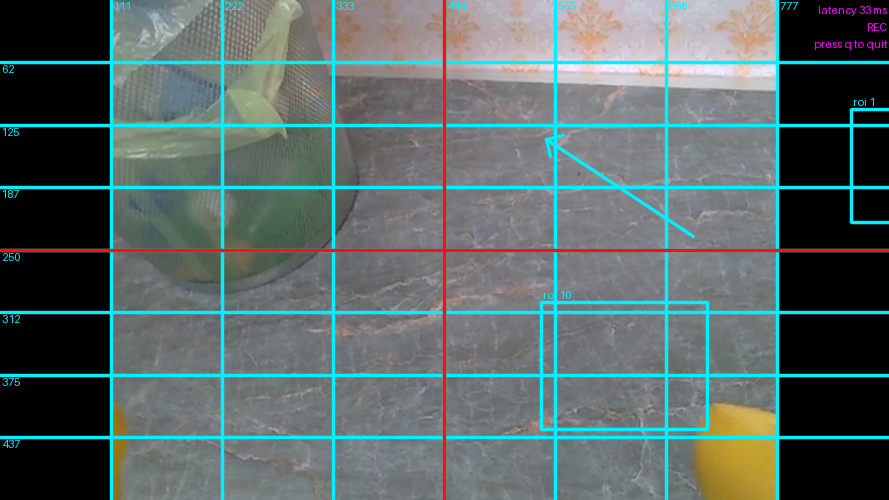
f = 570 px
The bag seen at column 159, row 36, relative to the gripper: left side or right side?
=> left
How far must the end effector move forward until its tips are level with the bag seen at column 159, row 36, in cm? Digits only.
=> 22.4
